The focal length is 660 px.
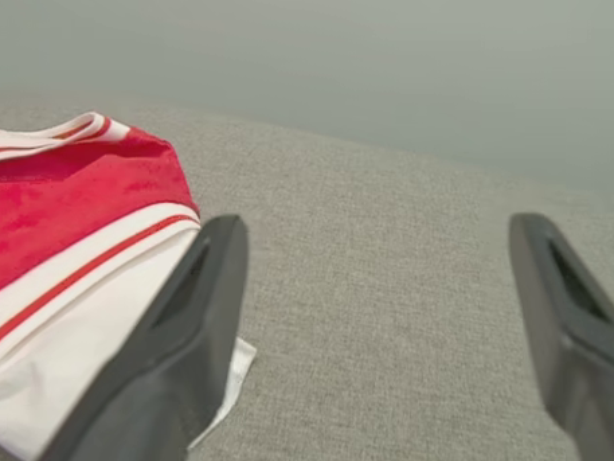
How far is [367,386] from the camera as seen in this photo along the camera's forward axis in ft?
0.835

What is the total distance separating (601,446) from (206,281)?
53 millimetres

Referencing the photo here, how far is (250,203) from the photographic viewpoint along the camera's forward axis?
0.357 metres

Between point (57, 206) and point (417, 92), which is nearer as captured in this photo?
point (57, 206)

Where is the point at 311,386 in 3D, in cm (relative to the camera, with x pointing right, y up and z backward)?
(0.2, -5.8, -25.2)

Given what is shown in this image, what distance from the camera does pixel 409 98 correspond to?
2.336 ft

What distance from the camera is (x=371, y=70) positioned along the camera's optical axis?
701 mm

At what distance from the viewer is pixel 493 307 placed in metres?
0.303

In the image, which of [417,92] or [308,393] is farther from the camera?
[417,92]

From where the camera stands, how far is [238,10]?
0.686 m

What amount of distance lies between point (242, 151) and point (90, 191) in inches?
6.21

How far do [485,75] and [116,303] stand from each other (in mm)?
545

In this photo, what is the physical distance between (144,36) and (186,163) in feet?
1.241

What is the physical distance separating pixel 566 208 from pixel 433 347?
190mm

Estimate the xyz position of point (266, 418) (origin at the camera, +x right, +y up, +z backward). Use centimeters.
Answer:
(-1.3, -6.6, -23.9)

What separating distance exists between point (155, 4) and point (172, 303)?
2.189ft

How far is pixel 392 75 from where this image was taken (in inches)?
27.60

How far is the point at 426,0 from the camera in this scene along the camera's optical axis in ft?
2.145

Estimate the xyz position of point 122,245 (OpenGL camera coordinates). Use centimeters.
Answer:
(-6.8, -0.5, -26.0)

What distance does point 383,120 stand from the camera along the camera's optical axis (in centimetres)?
72.9
